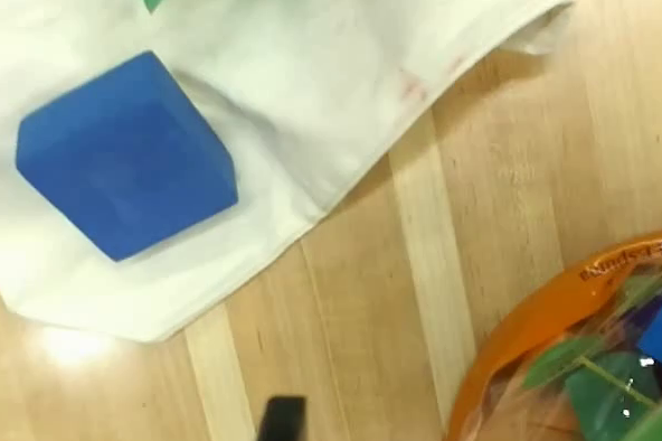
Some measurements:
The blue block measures 3 inches across.
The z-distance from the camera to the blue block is 15 inches.
